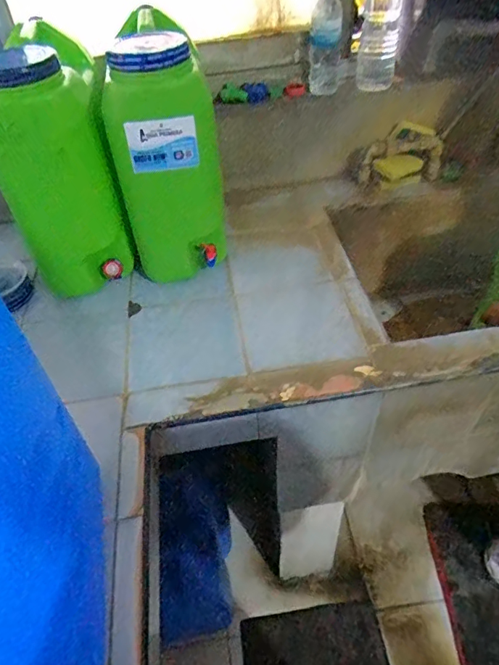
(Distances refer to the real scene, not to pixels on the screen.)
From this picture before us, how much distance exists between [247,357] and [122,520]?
0.300 metres

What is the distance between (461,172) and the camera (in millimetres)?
1160

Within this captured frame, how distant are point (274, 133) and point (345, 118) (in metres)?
0.186

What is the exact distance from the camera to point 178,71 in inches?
27.42

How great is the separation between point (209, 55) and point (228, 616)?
1327 millimetres

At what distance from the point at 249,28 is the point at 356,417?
840 mm

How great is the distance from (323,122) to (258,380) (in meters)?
0.688

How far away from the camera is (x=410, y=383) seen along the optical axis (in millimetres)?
732

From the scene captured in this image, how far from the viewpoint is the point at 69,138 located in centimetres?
73.4

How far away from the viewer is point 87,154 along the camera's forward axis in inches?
29.87

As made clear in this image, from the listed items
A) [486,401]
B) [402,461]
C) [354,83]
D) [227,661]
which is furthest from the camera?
[227,661]

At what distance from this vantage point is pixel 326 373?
0.786 meters

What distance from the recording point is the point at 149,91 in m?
0.708

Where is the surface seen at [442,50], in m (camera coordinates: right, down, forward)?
(0.385, -0.562, 0.948)

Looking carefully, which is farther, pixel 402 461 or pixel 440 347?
pixel 402 461

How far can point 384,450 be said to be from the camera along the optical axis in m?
0.892

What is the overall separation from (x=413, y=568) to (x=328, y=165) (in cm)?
111.1

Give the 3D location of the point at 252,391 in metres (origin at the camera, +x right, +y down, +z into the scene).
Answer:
(0.004, 0.092, 0.754)

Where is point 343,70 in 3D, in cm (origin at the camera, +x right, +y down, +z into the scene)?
(20.3, -56.6, 102.7)

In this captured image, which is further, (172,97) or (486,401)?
(486,401)

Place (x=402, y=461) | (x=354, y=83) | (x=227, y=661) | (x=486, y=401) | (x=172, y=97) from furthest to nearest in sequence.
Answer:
(x=227, y=661) → (x=354, y=83) → (x=402, y=461) → (x=486, y=401) → (x=172, y=97)

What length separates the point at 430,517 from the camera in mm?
1407

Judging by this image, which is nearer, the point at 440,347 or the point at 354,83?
the point at 440,347
